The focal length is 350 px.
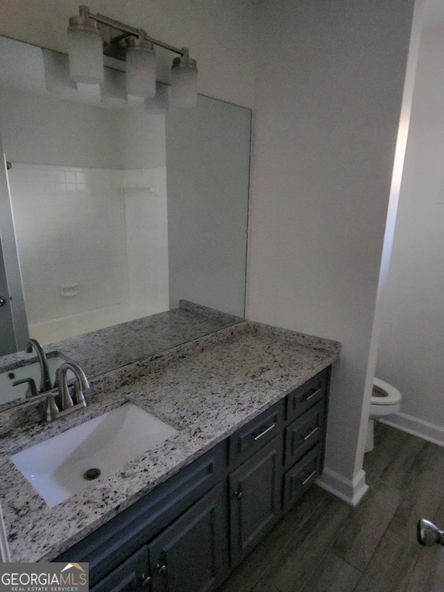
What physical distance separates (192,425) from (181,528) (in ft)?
1.03

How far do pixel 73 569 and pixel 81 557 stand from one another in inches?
1.3

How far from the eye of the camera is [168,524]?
43.0 inches

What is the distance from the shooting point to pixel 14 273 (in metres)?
1.35

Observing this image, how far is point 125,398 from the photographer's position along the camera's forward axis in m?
1.42

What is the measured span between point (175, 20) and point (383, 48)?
34.7 inches

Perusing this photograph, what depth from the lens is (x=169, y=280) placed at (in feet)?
6.72

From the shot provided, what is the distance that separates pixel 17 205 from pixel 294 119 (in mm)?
1345

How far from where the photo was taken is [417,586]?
4.90ft

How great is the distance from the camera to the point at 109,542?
927 millimetres

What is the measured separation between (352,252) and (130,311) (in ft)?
3.78

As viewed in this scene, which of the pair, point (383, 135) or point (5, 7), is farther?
point (383, 135)

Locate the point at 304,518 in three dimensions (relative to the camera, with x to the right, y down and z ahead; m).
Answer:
(0.43, 1.16, 1.82)

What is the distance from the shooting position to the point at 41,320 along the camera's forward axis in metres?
1.45

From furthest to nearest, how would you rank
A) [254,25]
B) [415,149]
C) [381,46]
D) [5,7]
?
[415,149]
[254,25]
[381,46]
[5,7]

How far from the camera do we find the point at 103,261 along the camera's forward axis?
5.71 ft

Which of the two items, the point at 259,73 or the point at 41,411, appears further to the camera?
the point at 259,73

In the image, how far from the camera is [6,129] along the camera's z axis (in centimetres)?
125

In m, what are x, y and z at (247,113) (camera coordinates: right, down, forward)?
(0.14, -1.00, 1.91)

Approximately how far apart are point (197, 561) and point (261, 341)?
3.57ft

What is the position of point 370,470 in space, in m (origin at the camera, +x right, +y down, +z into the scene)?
(0.91, 1.07, 2.14)

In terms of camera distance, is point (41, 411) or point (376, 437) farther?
point (376, 437)

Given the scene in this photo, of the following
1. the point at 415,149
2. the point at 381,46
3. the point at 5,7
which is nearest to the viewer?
the point at 5,7
